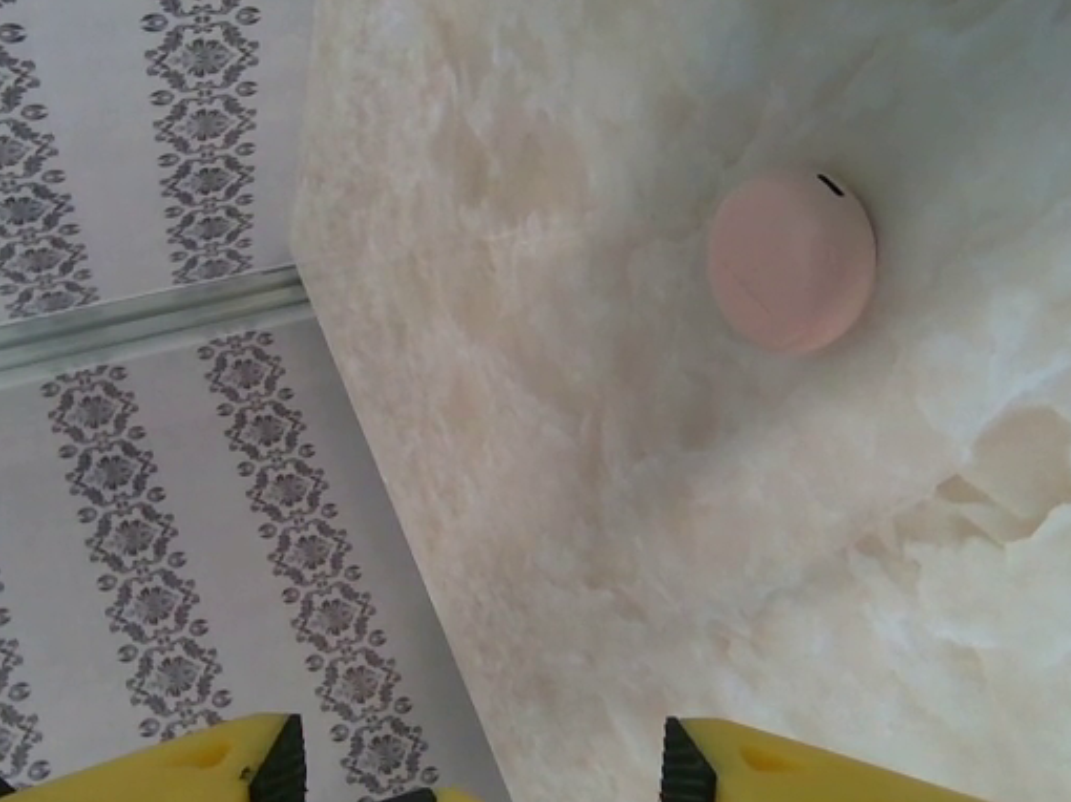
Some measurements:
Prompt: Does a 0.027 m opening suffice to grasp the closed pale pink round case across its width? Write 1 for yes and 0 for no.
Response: 0

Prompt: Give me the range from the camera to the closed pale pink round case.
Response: about 0.209 m

